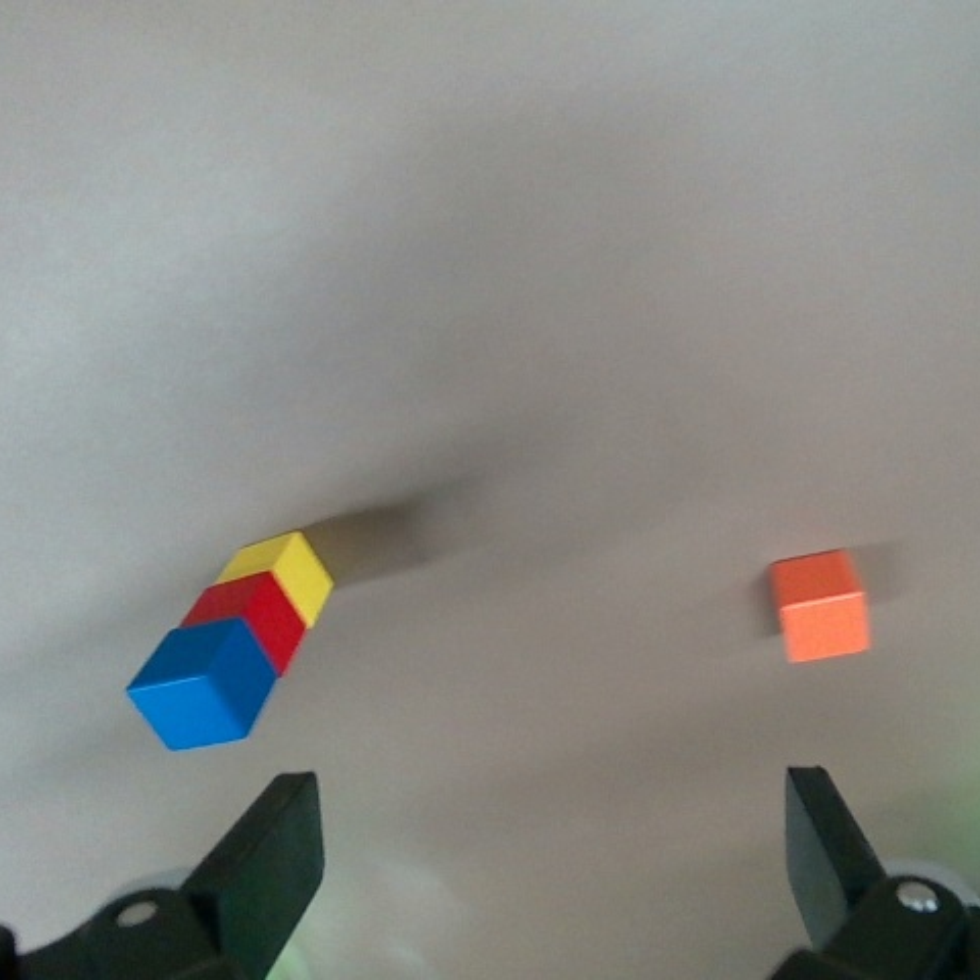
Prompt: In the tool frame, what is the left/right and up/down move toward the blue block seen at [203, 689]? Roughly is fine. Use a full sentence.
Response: It's 198 millimeters left and 72 millimeters down in the gripper's frame.

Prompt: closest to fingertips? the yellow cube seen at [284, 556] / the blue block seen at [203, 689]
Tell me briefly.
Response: The blue block.

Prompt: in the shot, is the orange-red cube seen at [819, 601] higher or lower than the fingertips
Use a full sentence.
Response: In the shot, the orange-red cube seen at [819, 601] appears higher than the fingertips.

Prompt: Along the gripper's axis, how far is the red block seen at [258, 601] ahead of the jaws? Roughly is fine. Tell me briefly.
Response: That'd be 308 millimeters.

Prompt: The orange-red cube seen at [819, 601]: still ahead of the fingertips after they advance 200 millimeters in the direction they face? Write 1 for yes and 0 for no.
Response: 1

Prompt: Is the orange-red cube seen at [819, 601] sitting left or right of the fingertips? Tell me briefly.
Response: Right, judging by the image.

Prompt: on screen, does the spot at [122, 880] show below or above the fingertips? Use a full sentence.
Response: The spot at [122, 880] appears below the fingertips in the image.

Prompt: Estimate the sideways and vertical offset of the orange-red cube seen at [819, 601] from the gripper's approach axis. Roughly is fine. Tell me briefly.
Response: You'd move 150 millimeters right and 48 millimeters down.

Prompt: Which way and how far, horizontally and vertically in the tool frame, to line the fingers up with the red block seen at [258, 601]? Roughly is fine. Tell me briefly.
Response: You'd move 195 millimeters left and 41 millimeters down.

